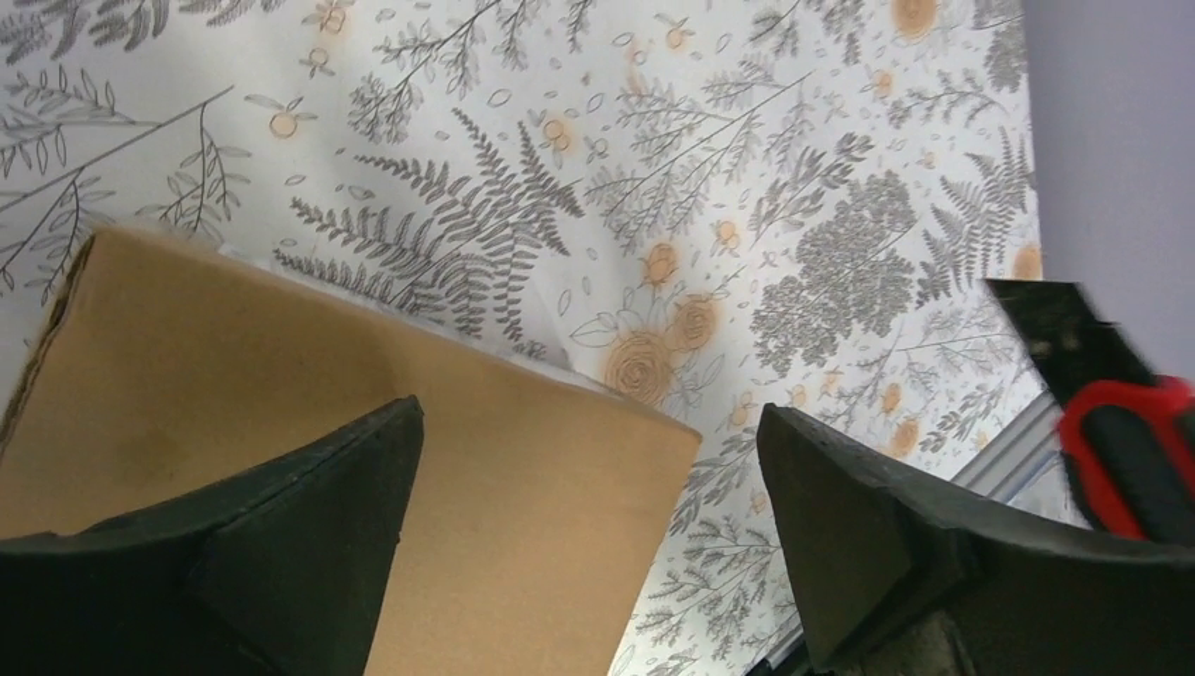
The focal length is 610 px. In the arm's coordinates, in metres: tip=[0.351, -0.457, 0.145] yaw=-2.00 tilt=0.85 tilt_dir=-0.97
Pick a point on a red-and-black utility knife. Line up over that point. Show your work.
Red-and-black utility knife: at (1126, 426)
Going straight down, the gripper lands at: (537, 393)
Offset right in the picture ≈ 0.088 m
Offset up in the picture ≈ 0.005 m, after correcting for the viewing angle (in raw pixels, the point is below the landing spot)
Picture right, in the arm's axes = (cos(yaw), sin(yaw)) = (cos(-2.00), sin(-2.00)) = (-0.416, -0.909)
Picture up, in the arm's axes = (-sin(yaw), cos(yaw)) = (0.909, -0.416)
Move = offset right * picture right + offset up * picture up = 0.088 * (-0.416, -0.909) + 0.005 * (0.909, -0.416) = (-0.032, -0.082) m
New position = tip + move = (0.351, -0.457) + (-0.032, -0.082) = (0.319, -0.539) m
Length of the move = sqrt((-0.032)^2 + (-0.082)^2) = 0.088 m
Lined up before moving (within 0.02 m)? 0.088 >= 0.02, so no
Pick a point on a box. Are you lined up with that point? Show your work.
Box: at (205, 365)
Going straight down, the gripper lands at: (537, 393)
Offset right in the picture ≈ -0.080 m
Offset up in the picture ≈ 0.016 m
Picture right, in the arm's axes = (cos(yaw), sin(yaw)) = (cos(-2.00), sin(-2.00)) = (-0.416, -0.909)
Picture up, in the arm's axes = (-sin(yaw), cos(yaw)) = (0.909, -0.416)
Move = offset right * picture right + offset up * picture up = -0.080 * (-0.416, -0.909) + 0.016 * (0.909, -0.416) = (0.048, 0.066) m
New position = tip + move = (0.351, -0.457) + (0.048, 0.066) = (0.399, -0.391) m
Length of the move = sqrt(0.048^2 + 0.066^2) = 0.082 m
Lined up (within 0.02 m)? 0.082 >= 0.02, so no
